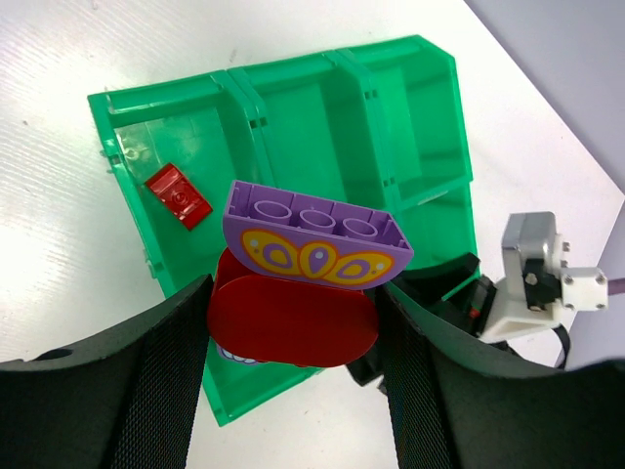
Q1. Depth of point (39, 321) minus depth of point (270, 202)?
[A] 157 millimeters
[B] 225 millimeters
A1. [B] 225 millimeters

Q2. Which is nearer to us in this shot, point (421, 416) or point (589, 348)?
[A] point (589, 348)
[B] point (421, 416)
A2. [B] point (421, 416)

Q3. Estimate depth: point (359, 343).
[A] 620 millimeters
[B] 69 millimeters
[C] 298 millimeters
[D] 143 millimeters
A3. [D] 143 millimeters

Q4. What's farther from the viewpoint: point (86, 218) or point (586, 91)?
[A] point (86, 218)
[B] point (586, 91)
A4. [B] point (586, 91)

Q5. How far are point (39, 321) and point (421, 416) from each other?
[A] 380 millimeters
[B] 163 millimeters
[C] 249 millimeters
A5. [A] 380 millimeters

